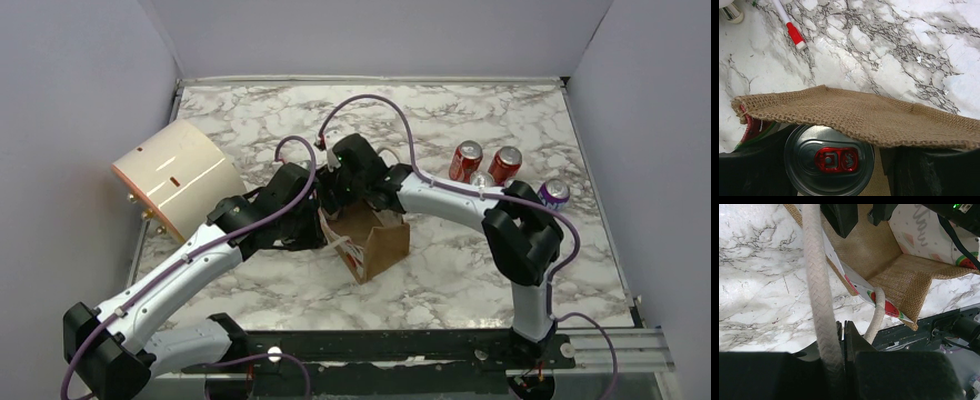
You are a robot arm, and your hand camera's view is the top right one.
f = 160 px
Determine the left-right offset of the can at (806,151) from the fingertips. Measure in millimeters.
left by 20 millimetres
